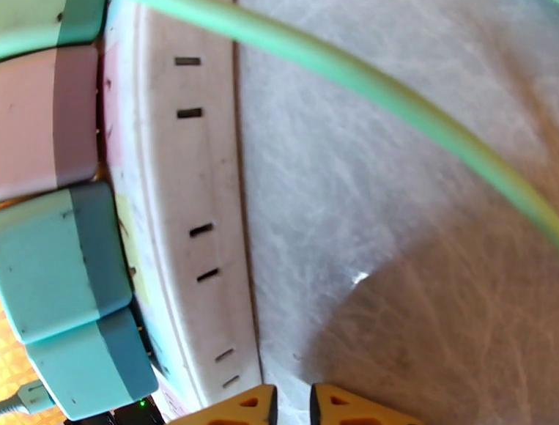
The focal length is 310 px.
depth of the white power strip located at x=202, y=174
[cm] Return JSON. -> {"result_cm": 7.5}
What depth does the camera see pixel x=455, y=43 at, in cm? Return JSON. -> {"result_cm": 4.0}
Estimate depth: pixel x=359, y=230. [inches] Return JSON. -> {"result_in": 2.6}
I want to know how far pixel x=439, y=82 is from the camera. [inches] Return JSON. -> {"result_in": 1.8}
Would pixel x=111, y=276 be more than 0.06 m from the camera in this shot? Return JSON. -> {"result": true}
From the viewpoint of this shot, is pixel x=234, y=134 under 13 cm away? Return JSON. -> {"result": true}
